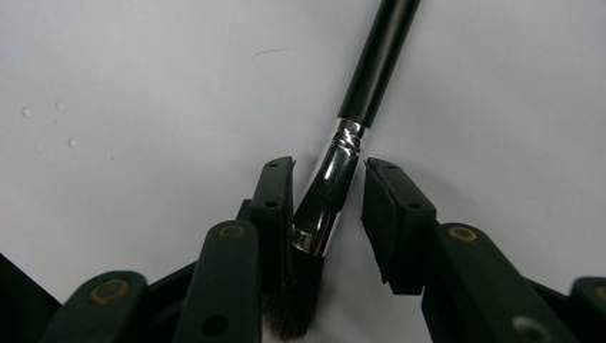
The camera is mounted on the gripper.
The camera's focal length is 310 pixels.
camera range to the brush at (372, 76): 10.0 cm
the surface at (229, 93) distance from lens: 11.4 cm
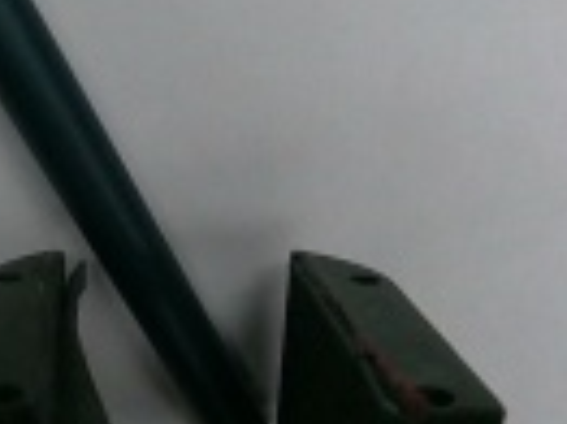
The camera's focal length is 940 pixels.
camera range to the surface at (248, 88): 10.4 cm
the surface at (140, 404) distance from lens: 10.6 cm
